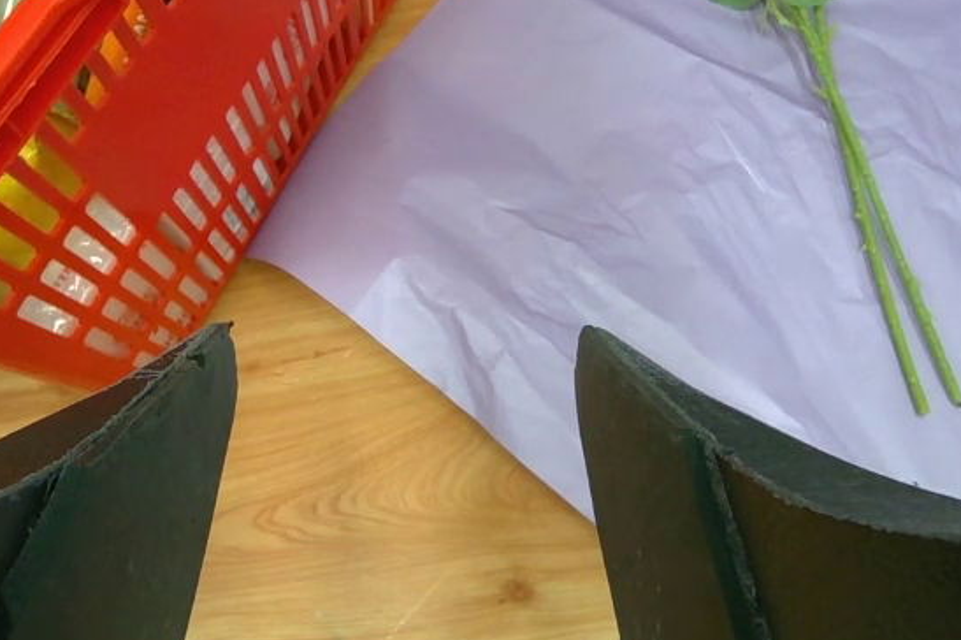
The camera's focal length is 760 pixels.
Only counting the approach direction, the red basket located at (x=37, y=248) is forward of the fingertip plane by 8.7 cm.
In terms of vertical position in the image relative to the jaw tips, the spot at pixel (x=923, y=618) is further down.
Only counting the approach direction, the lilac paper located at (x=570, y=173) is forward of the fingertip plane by 23.3 cm.
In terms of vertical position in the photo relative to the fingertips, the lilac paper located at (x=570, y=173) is further up.
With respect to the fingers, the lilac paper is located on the right.
